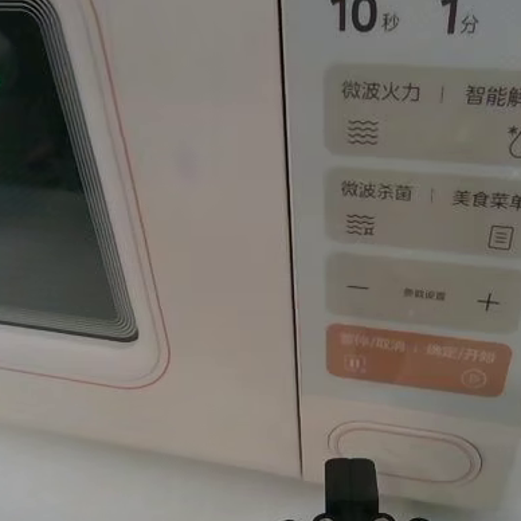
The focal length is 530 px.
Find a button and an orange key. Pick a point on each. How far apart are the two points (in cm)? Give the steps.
Button: pixel (404, 453), depth: about 19.5 cm
Orange key: pixel (415, 359), depth: about 16.9 cm
Gap across the image: about 3.8 cm
Depth gap = 19.5 - 16.9 = 2.6 cm
Distance = sqrt(gap across the image^2 + depth gap^2) = sqrt(3.8^2 + 2.6^2) = 4.6 cm
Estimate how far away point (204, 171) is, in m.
0.151
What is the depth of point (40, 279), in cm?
19.6
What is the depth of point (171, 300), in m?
0.182
